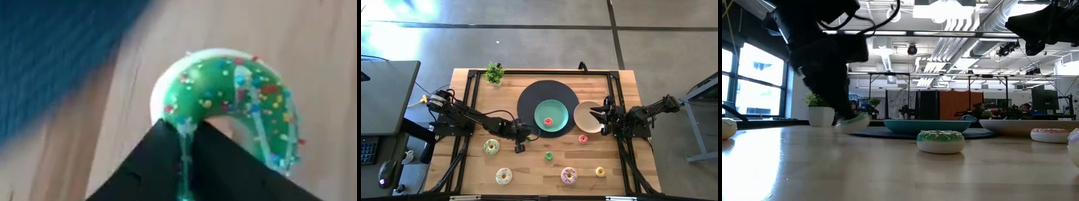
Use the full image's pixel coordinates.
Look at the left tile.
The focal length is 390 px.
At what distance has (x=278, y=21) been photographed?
0.156m

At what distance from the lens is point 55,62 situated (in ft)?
0.462

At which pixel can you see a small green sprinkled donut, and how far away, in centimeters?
[234, 99], 10.9 centimeters

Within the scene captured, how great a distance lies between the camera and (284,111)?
4.51 inches

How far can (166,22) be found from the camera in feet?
0.493

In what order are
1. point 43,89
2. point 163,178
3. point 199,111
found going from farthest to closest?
point 43,89
point 199,111
point 163,178

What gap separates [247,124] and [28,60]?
83 mm

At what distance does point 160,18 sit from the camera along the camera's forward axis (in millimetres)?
150

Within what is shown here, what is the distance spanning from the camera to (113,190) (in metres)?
0.066

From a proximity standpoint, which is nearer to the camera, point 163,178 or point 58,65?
point 163,178

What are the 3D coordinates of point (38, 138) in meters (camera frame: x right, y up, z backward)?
(-0.051, -0.014, -0.137)

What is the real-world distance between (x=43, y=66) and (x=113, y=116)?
0.105ft

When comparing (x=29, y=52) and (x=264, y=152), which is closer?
(x=264, y=152)

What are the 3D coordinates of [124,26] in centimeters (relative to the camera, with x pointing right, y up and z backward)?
(-2.1, 2.9, -14.6)

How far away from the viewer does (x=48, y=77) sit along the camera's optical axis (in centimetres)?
14.0

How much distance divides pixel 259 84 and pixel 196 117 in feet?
0.073

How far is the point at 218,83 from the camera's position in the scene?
109 millimetres
